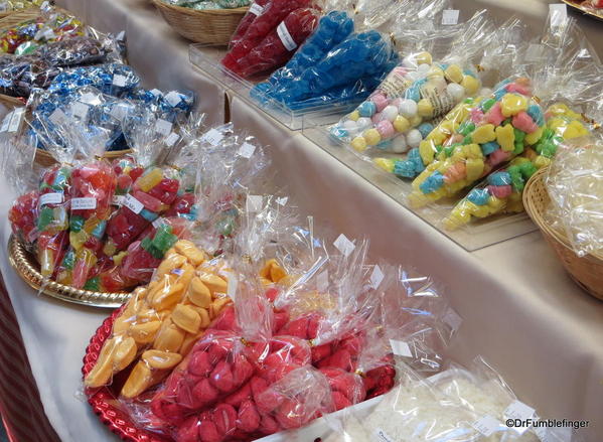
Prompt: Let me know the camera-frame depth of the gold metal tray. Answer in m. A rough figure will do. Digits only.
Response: 1.3

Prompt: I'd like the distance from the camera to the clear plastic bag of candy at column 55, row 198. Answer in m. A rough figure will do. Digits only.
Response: 1.3

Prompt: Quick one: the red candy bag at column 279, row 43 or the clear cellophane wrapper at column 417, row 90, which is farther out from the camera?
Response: red candy bag

